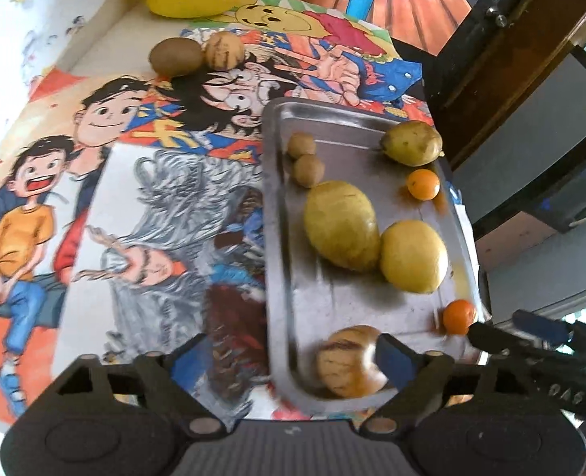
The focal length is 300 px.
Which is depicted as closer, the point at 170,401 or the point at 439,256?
the point at 170,401

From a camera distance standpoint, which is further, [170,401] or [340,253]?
[340,253]

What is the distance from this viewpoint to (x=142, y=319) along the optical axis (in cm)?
17.3

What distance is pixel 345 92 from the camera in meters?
0.360

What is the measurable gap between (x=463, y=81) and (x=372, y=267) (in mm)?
1026

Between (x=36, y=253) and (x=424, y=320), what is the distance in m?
0.330

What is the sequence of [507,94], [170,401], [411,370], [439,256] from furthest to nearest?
[507,94], [439,256], [411,370], [170,401]

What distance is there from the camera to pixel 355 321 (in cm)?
22.0

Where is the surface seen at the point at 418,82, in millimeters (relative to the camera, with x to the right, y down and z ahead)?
(195, -249, 398)

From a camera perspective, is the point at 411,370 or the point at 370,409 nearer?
the point at 411,370

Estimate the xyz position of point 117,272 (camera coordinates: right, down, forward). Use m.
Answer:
(-0.124, 0.022, 0.185)

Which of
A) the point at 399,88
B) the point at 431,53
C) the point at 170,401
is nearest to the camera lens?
the point at 170,401

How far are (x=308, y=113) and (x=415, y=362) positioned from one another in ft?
0.914

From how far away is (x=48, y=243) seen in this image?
17.9 centimetres

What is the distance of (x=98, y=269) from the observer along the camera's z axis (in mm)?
182

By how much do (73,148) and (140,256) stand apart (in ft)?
0.485

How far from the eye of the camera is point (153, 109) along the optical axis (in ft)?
0.869

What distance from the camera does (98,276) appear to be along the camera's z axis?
18.0 cm

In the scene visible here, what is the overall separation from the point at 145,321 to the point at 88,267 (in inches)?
2.48

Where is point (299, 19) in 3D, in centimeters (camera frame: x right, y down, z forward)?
(1.1, -41.5, 45.6)

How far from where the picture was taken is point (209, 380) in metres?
0.164

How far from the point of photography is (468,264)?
0.260 m

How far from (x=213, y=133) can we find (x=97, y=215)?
0.132 meters
